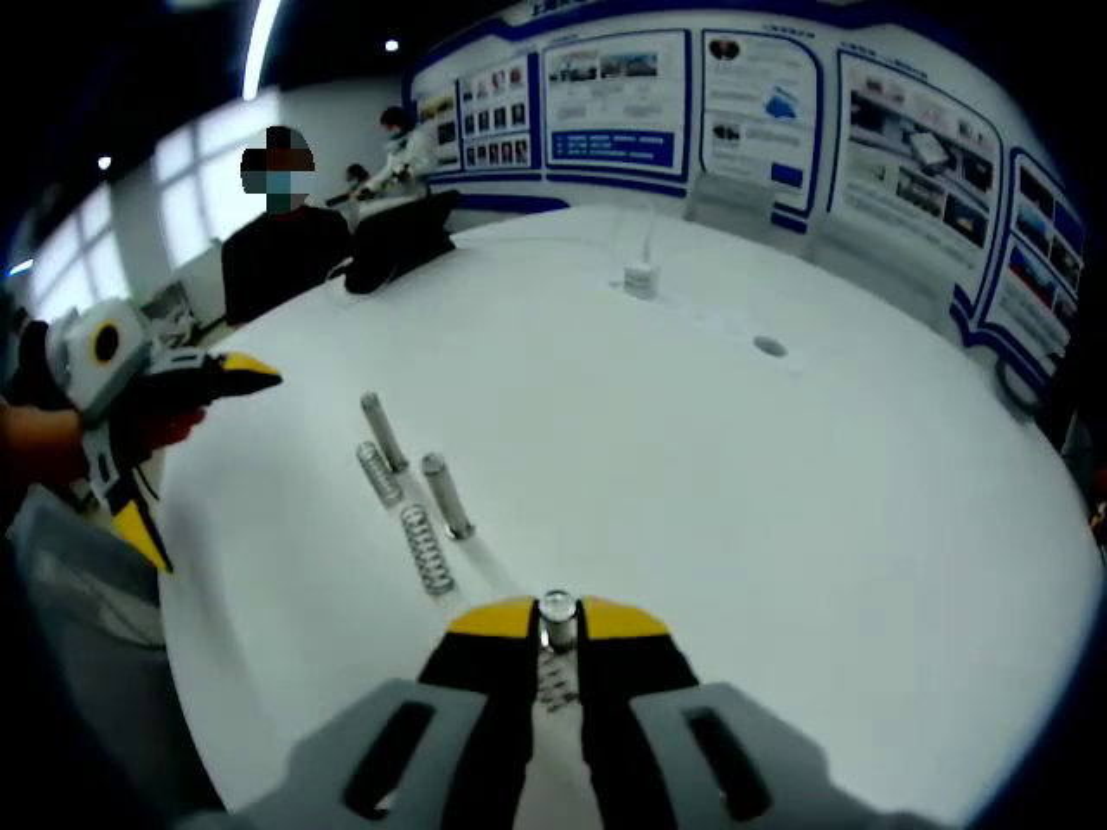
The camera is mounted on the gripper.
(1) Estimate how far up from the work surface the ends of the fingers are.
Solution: 4.1 cm
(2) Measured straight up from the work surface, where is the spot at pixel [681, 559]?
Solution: 0.0 cm
